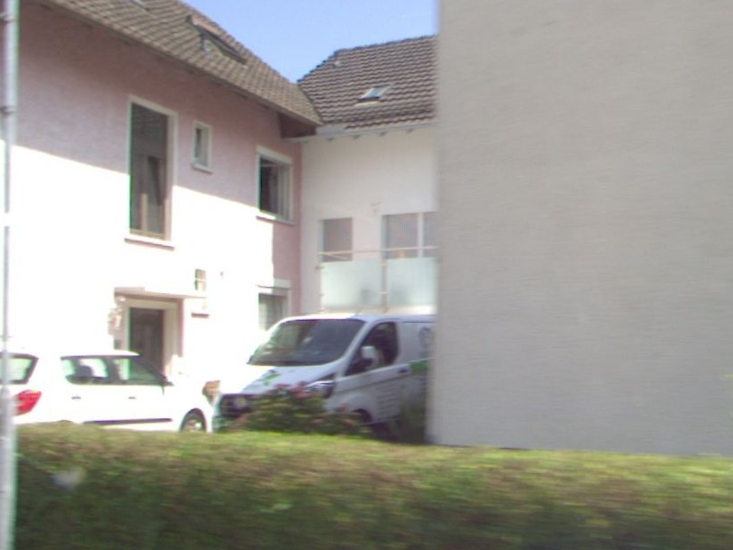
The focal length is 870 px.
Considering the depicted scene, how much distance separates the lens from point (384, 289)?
1598 cm

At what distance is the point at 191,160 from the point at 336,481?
13.5 m

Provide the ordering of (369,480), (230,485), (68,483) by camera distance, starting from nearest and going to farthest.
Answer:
1. (369,480)
2. (230,485)
3. (68,483)

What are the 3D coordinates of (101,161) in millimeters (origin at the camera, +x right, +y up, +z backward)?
(-4187, 1728, -15173)

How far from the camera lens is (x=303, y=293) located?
20.0 meters

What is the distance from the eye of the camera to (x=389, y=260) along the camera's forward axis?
16135mm

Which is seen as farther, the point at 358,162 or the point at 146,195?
the point at 358,162

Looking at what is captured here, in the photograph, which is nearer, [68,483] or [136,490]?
[136,490]

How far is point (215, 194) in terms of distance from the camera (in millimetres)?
17574

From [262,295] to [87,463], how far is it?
13.7 meters

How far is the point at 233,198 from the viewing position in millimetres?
18013

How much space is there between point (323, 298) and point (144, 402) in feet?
16.9

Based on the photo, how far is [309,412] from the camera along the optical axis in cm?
827

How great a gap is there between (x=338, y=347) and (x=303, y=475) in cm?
861

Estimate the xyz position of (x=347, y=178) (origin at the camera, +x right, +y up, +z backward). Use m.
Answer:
(-0.36, 2.01, -19.62)

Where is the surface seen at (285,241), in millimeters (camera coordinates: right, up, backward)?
(-1688, 670, -19563)

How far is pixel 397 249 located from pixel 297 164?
301cm

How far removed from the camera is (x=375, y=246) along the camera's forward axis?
19.1 meters

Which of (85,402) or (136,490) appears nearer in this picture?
(136,490)

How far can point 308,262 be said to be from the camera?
20048 millimetres

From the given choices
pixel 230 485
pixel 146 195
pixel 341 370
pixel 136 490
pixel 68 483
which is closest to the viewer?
pixel 230 485

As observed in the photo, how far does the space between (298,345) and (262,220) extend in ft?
20.0

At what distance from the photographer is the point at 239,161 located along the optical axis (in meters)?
18.2
